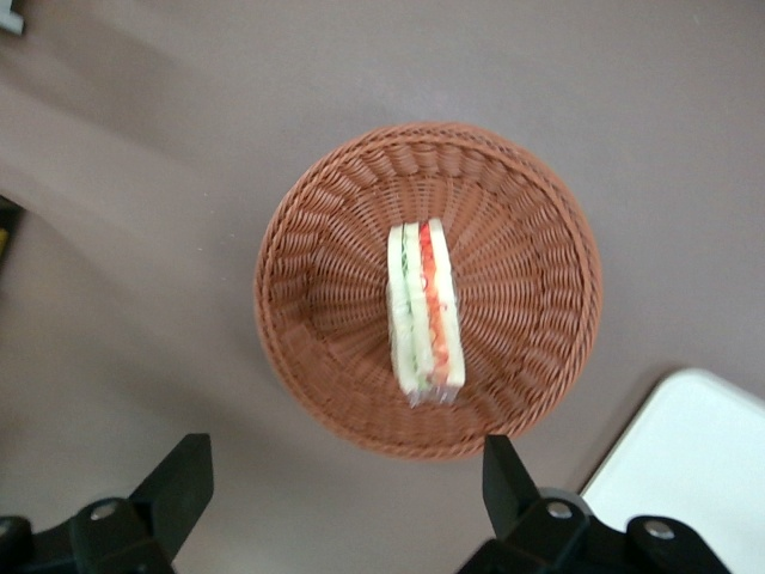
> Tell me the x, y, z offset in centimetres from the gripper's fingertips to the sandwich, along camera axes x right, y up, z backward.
(4.3, 3.7, -18.7)
